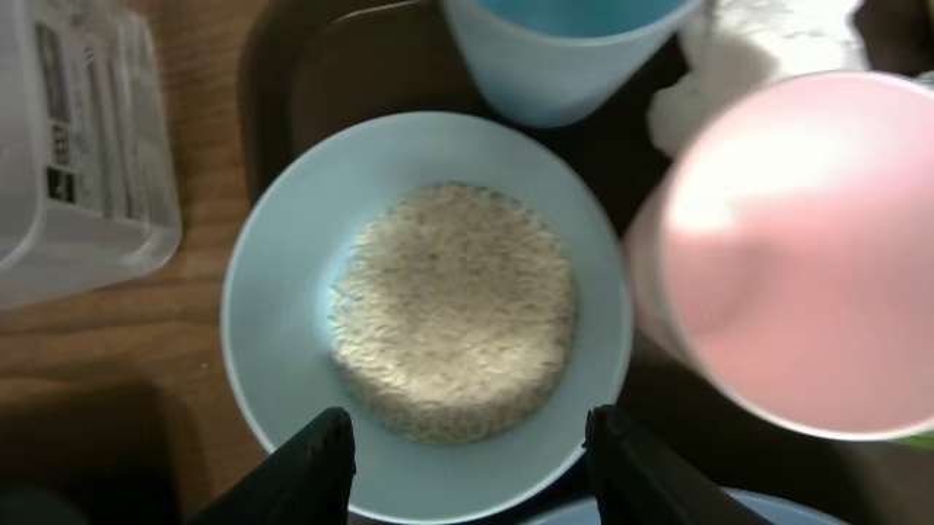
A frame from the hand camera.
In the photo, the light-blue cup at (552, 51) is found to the right of the gripper.
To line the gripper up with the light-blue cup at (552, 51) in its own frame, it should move 2 cm right and 7 cm up.
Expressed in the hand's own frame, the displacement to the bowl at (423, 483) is 1 cm left, 5 cm down and 3 cm forward.
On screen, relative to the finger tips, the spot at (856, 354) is higher.
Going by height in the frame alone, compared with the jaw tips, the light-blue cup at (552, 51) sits higher.
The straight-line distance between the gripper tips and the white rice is 8 cm.
